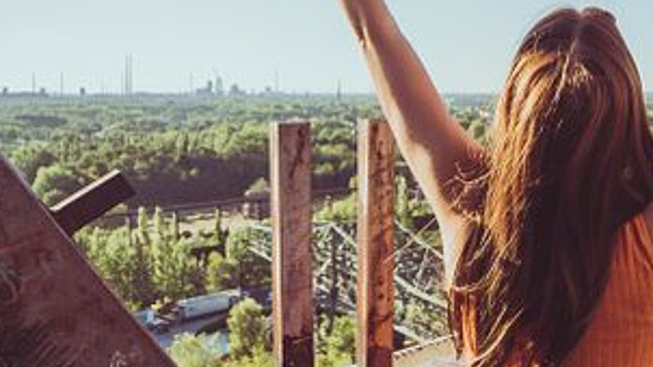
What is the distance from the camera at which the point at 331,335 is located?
20.7 m

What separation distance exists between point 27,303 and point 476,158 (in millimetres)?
787

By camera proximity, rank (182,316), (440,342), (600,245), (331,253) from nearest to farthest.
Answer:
(600,245)
(440,342)
(331,253)
(182,316)

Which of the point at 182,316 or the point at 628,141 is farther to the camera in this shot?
the point at 182,316

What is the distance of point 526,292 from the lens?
119cm

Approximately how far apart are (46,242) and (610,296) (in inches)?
32.2

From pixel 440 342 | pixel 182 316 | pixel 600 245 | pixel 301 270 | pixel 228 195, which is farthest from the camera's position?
pixel 228 195

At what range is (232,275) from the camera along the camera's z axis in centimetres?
3139

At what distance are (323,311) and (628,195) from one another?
23.0 meters

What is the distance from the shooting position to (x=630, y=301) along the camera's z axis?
3.80 feet

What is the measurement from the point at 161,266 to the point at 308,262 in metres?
28.3

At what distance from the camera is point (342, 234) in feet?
63.8

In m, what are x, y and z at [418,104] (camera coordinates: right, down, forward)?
(0.18, -0.16, 1.45)

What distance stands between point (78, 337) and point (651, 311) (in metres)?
0.86

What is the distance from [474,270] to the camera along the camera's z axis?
52.4 inches

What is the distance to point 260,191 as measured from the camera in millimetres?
50210

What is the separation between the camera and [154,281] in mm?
29502

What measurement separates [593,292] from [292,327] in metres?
1.06

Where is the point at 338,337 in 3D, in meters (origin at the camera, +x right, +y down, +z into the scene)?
(0.42, 4.01, 19.75)

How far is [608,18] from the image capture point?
50.5 inches

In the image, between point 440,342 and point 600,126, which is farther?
point 440,342

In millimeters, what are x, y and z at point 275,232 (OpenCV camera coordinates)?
(-114, 124, 1982)

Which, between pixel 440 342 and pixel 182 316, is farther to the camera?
pixel 182 316
